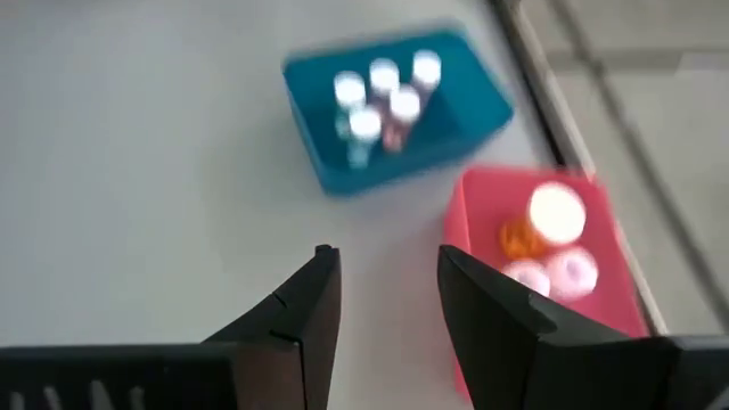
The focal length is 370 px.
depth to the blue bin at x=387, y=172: 32 centimetres.
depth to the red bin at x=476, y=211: 34 centimetres.
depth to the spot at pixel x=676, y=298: 120 centimetres.
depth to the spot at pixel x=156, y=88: 36 centimetres.
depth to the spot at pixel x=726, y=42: 173 centimetres.
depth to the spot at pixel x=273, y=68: 39 centimetres.
